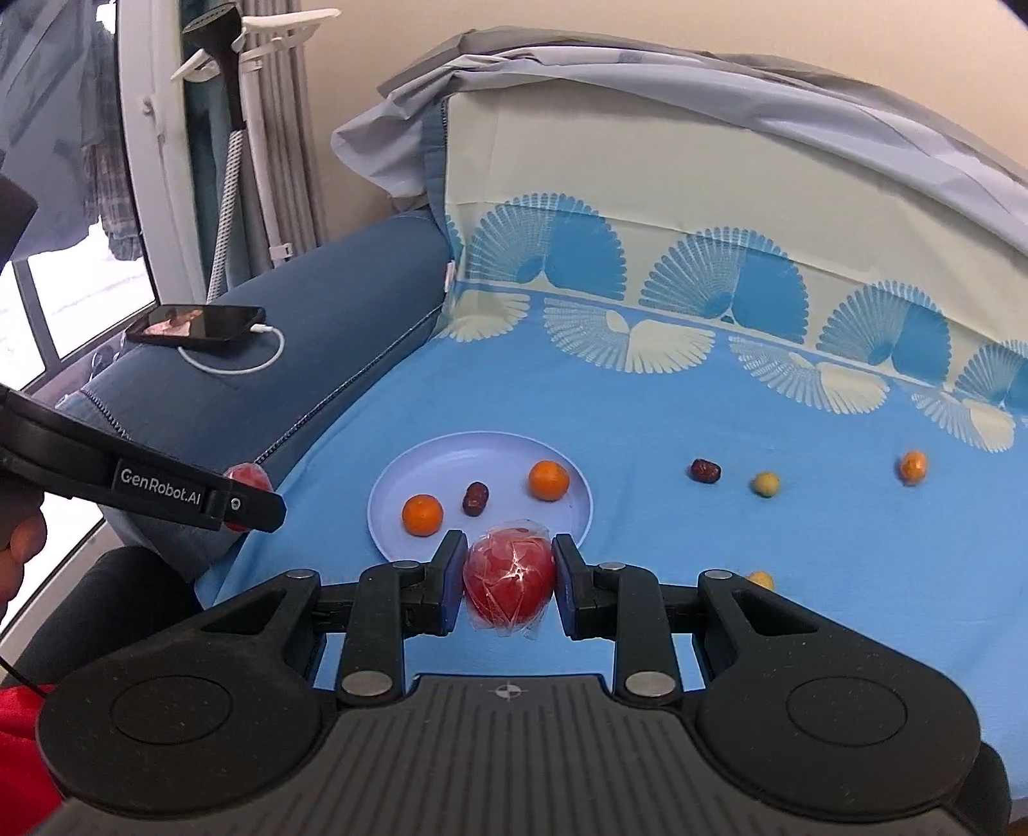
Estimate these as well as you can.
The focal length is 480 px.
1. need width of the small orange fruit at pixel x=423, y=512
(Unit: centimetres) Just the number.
3.6
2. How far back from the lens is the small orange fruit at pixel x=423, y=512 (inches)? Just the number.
15.9
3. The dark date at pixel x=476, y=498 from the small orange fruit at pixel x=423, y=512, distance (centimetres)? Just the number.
5.2
